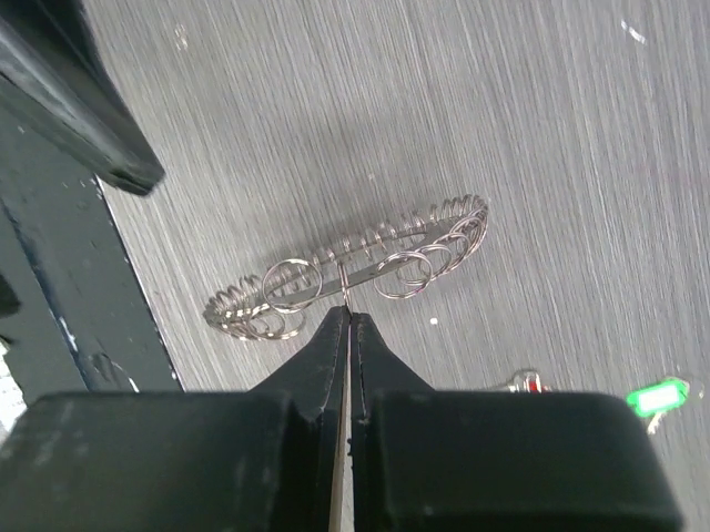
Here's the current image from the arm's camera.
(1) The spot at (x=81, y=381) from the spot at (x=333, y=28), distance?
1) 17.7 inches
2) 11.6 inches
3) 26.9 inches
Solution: 2)
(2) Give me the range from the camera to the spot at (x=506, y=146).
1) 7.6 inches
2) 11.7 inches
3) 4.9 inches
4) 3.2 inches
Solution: 2)
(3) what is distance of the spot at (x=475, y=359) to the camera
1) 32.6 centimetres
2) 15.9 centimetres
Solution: 1)
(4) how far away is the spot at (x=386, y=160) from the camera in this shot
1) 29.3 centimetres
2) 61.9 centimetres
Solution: 1)
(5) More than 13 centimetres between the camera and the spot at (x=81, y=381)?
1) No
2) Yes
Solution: 2)
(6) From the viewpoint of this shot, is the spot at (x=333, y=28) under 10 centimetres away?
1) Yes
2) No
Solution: 2)
